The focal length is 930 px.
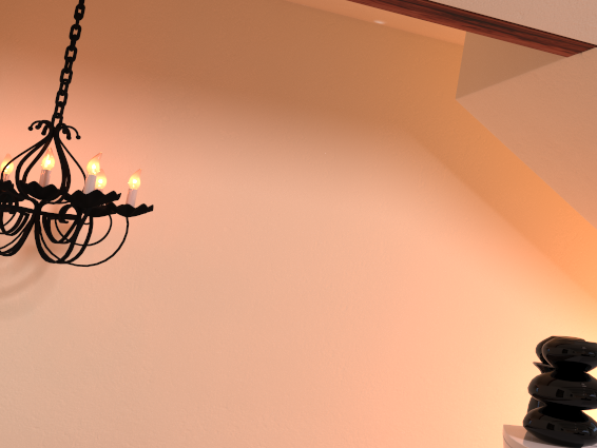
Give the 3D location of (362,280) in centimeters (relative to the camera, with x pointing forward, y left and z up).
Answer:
(342, -23, -21)

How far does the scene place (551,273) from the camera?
3.63 metres

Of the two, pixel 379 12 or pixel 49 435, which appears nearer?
pixel 49 435

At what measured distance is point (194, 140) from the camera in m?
3.28

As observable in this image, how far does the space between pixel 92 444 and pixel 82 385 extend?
0.65 feet

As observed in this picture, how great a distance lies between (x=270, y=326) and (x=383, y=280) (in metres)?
0.45

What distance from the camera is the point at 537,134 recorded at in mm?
2768

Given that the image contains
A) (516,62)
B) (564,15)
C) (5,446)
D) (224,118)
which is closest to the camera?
(564,15)

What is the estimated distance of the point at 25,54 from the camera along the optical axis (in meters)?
3.15

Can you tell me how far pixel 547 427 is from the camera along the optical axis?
171 centimetres

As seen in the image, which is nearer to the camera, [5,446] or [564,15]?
[564,15]

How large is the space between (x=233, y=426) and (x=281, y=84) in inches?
48.0

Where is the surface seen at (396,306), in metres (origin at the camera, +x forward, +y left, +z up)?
(3.45, -0.36, -0.31)

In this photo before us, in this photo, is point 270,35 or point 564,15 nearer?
point 564,15

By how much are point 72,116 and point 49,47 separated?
0.77ft

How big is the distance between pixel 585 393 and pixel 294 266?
175cm

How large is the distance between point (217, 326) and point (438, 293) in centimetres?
84

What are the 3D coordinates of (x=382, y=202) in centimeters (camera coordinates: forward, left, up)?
(345, -31, 8)

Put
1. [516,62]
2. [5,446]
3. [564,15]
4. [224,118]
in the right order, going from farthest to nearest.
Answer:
[224,118] > [5,446] > [516,62] > [564,15]

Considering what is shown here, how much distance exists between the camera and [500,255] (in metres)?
3.57

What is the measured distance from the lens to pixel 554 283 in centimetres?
363

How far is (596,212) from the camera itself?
2951mm

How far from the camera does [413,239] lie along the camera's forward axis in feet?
11.4
